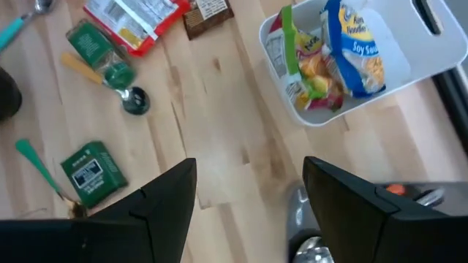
State whether the white bin at 434,53 lies to the right or left of the green handle at 25,148 as seen in the image.
a: right
b: left
Answer:
a
To get the green handle at 25,148 onto the white bin at 434,53, is the required image direction down or up?
a: up
b: down
Answer:
a
Would the fingertips stop short of the green handle at 25,148 with the gripper advancing 10 cm?
a: Yes
b: No
Answer:
a
